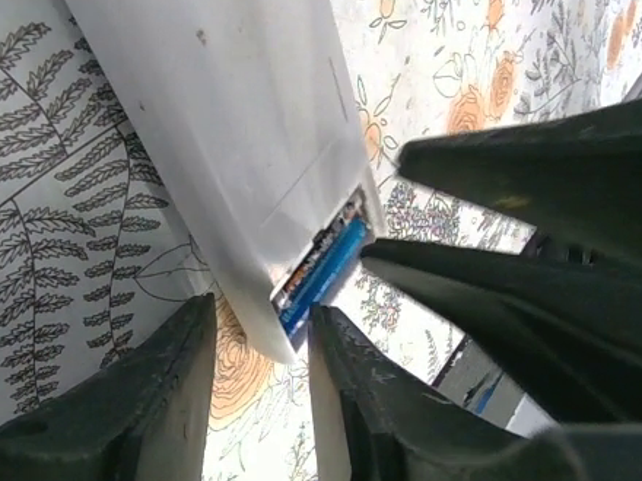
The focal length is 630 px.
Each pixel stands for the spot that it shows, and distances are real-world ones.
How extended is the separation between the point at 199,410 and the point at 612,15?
424 millimetres

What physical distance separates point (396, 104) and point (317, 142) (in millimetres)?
73

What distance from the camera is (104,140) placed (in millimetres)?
117

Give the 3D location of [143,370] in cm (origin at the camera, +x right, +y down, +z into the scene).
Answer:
(-2.7, 2.0, 9.5)

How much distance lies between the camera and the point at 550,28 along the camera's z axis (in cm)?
32.9

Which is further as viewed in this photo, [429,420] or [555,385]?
[555,385]

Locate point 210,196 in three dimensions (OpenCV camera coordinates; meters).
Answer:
(-0.022, -0.009, 0.122)

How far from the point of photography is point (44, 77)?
104mm

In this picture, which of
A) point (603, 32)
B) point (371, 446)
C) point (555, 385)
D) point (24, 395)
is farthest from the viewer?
point (603, 32)

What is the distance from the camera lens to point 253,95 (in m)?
0.122

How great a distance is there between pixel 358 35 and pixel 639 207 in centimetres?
8.8

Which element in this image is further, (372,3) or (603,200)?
(372,3)

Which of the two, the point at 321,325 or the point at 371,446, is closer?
the point at 371,446

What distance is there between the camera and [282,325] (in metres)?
0.152

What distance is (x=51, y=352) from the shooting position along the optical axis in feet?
0.385

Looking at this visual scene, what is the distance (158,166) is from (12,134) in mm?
28

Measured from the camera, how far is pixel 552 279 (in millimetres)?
121

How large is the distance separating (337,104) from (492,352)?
67mm

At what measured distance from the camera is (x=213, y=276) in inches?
5.50

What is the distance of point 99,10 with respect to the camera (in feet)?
0.320

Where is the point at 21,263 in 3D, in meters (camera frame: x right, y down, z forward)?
(-0.054, 0.004, 0.108)

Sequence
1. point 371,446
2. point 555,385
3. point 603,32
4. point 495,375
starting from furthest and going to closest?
point 603,32 > point 495,375 > point 555,385 > point 371,446
